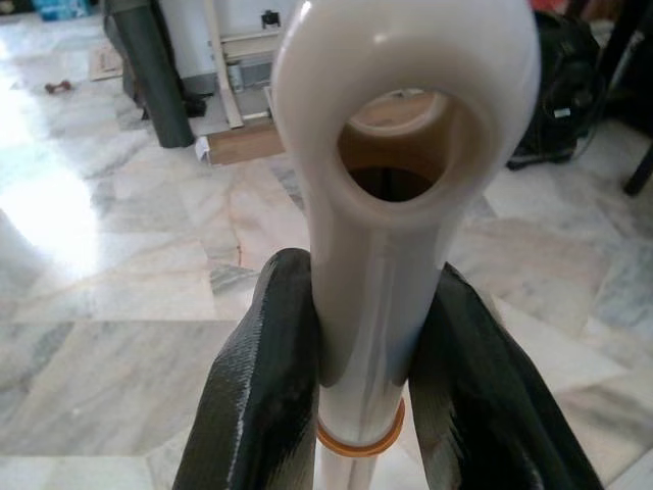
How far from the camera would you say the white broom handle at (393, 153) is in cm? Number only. 6.5
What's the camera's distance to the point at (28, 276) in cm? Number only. 108.8
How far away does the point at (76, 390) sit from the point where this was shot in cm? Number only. 86.4
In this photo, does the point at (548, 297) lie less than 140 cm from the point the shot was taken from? yes
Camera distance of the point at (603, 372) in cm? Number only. 85.4
